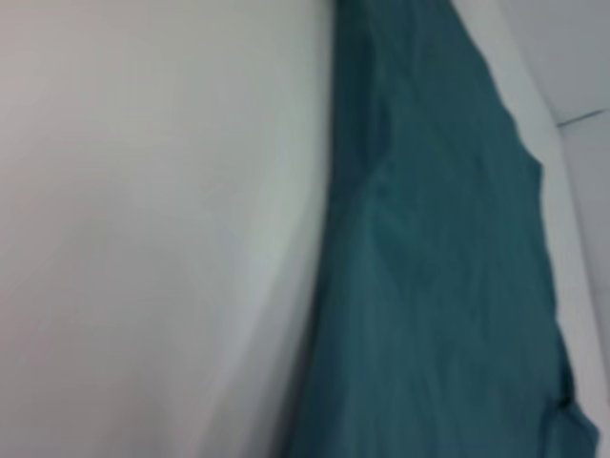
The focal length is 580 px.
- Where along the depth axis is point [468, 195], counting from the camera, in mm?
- 541 mm
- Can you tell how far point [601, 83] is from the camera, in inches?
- 42.7 in
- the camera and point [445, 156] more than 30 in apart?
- no
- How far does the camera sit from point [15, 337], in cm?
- 15.6 cm
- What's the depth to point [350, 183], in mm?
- 329 mm
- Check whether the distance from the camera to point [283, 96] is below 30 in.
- yes
